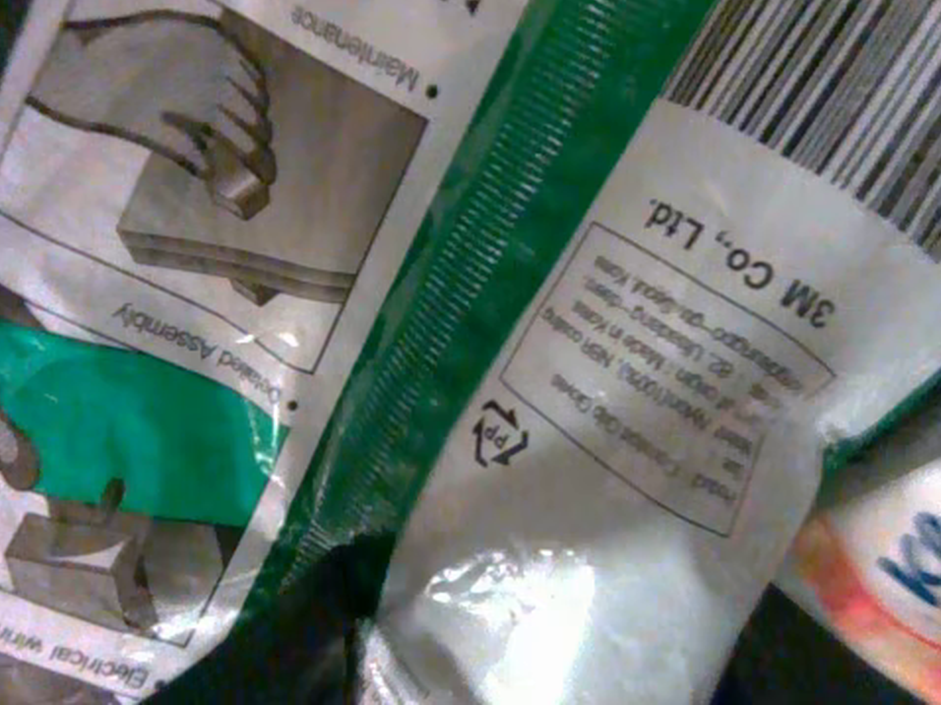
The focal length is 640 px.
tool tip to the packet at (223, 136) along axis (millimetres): 18
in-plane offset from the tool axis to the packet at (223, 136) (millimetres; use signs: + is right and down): -41, -61
